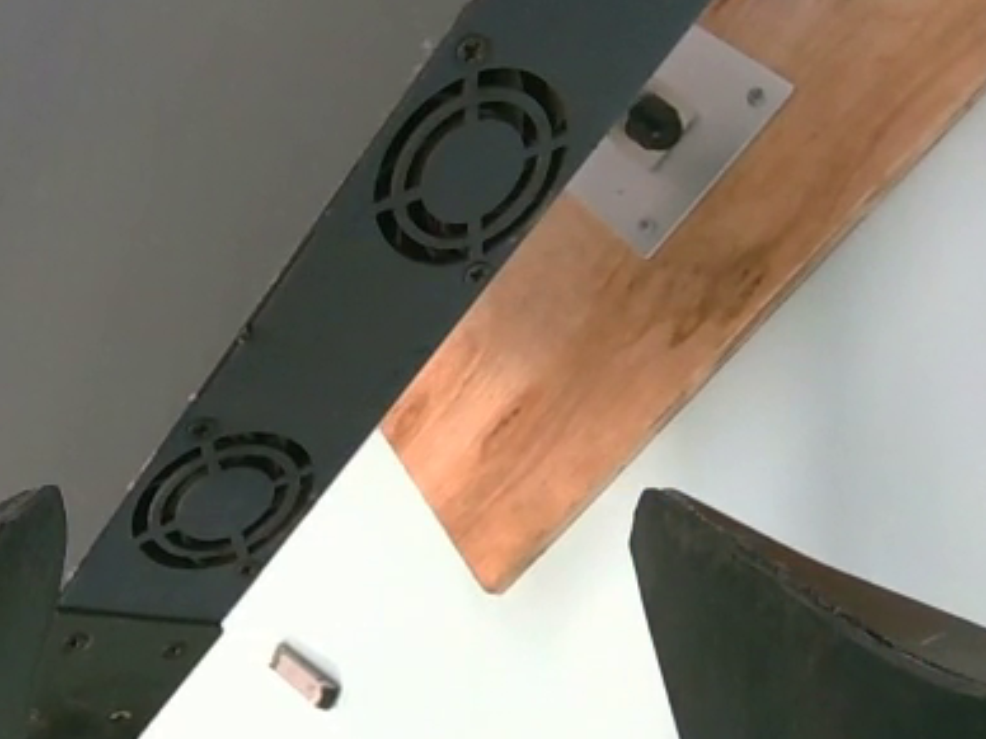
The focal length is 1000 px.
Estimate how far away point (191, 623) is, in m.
0.215
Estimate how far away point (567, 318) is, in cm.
50.1
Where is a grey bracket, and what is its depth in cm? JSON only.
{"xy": [725, 95], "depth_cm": 46.4}
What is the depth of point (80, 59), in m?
0.253
